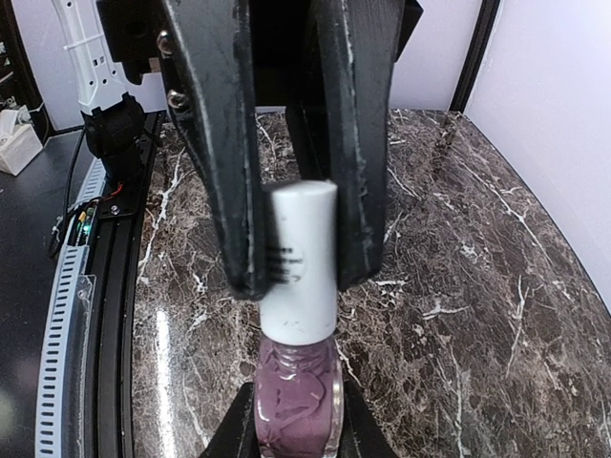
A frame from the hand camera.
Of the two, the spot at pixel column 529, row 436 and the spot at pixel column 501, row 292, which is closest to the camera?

The spot at pixel column 529, row 436 is nearer.

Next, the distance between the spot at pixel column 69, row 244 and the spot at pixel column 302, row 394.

It comes to 472 millimeters.

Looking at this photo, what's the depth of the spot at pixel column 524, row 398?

294 millimeters or so.

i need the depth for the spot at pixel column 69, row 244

399 millimeters, roughly.

